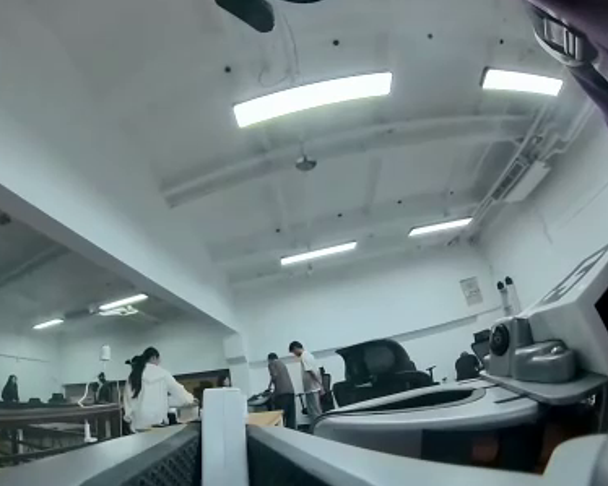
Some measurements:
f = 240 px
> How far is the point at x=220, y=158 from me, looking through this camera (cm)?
298 cm.
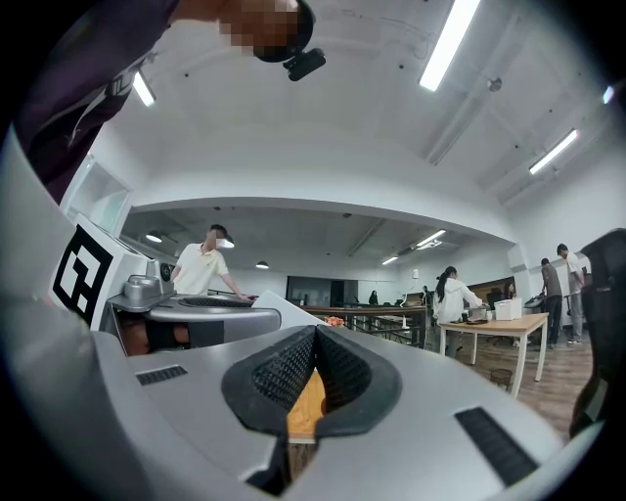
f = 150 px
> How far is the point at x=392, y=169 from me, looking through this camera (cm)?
197 cm.
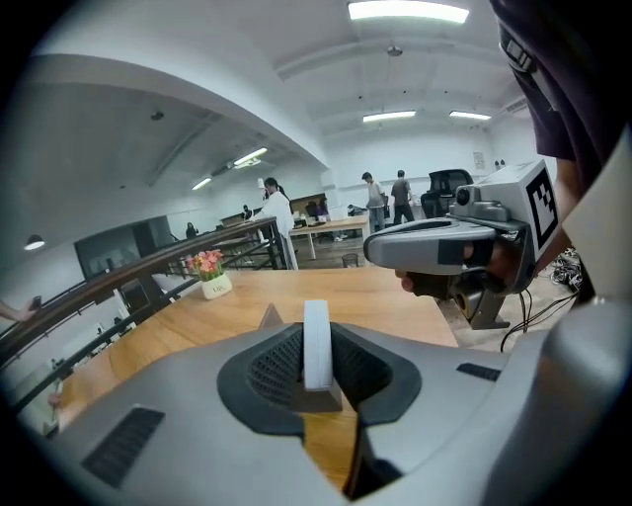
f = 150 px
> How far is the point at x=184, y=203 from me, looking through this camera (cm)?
448 cm.
